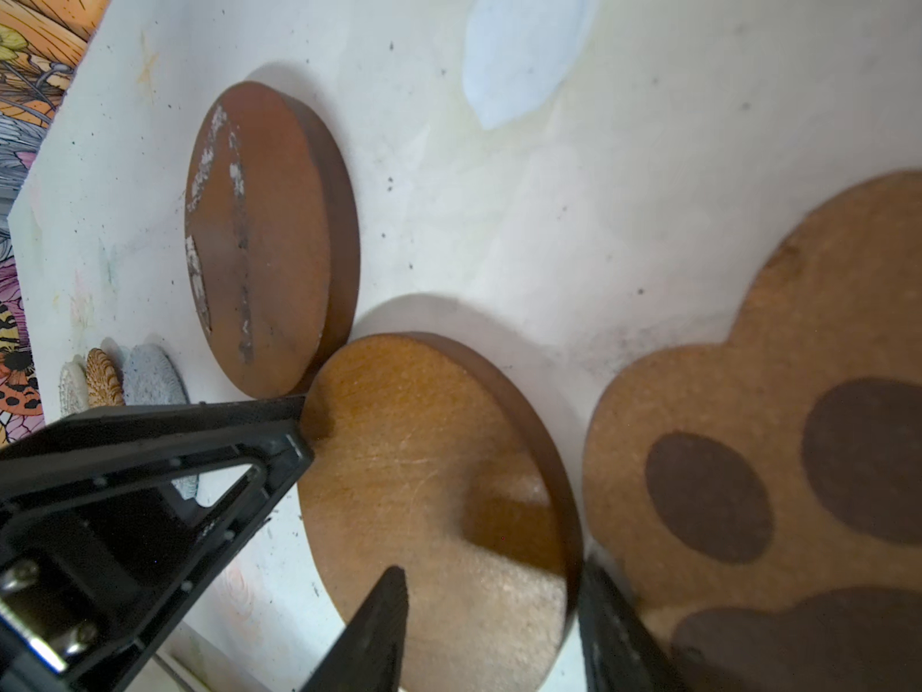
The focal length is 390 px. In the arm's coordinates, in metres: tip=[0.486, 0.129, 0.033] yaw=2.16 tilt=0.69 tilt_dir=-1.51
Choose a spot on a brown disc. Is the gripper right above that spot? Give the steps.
Brown disc: at (269, 219)
Spot straight below the gripper: (497, 578)
Gap right in the picture ≈ -0.099 m
Gap up in the picture ≈ 0.093 m
Picture right, in the arm's axes = (cos(yaw), sin(yaw)) = (cos(2.16), sin(2.16)) = (-0.556, 0.831)
Picture up, in the arm's axes = (-sin(yaw), cos(yaw)) = (-0.831, -0.556)
Move = gap right × picture right + gap up × picture up = -0.099 × (-0.556, 0.831) + 0.093 × (-0.831, -0.556) = (-0.022, -0.134) m
New position = tip + move = (0.486, 0.129) + (-0.022, -0.134) = (0.464, -0.005) m
Length of the move = √((-0.022)² + (-0.134)²) = 0.136 m
Lined up (within 0.02 m)? 0.136 ≥ 0.02, so no
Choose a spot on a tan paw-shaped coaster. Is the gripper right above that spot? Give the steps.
Tan paw-shaped coaster: at (819, 467)
Spot straight below the gripper: (497, 578)
Gap right in the picture ≈ 0.059 m
Gap up in the picture ≈ 0.039 m
Picture right, in the arm's axes = (cos(yaw), sin(yaw)) = (cos(2.16), sin(2.16)) = (-0.556, 0.831)
Picture up, in the arm's axes = (-sin(yaw), cos(yaw)) = (-0.831, -0.556)
Move = gap right × picture right + gap up × picture up = 0.059 × (-0.556, 0.831) + 0.039 × (-0.831, -0.556) = (-0.065, 0.027) m
New position = tip + move = (0.486, 0.129) + (-0.065, 0.027) = (0.421, 0.156) m
Length of the move = √((-0.065)² + 0.027²) = 0.070 m
Lined up (within 0.02 m)? 0.070 ≥ 0.02, so no
